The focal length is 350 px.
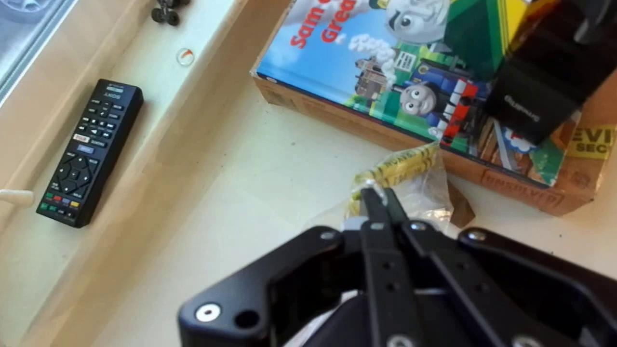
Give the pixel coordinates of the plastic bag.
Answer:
(427, 190)

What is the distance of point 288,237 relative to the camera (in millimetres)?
342

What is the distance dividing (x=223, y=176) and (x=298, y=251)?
11.02 inches

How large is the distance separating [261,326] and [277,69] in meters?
0.270

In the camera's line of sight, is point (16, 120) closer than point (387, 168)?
No

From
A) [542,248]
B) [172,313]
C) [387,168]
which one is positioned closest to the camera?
[387,168]

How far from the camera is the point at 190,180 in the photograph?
383 millimetres

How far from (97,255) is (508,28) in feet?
1.394

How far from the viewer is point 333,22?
32.2cm

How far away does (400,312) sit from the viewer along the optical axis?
3.06 inches

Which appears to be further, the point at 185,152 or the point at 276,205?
the point at 185,152

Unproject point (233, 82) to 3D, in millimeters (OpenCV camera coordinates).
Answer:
(-89, -106, 406)

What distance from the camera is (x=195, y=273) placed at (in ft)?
1.154

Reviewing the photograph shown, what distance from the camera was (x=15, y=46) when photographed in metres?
0.297

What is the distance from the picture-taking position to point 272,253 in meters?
0.110

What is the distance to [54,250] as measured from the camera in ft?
1.010

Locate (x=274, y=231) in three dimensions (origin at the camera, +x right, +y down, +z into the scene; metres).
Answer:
(-0.036, 0.055, 0.347)

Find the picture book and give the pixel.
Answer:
[380,73]

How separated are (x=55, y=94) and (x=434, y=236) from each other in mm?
349
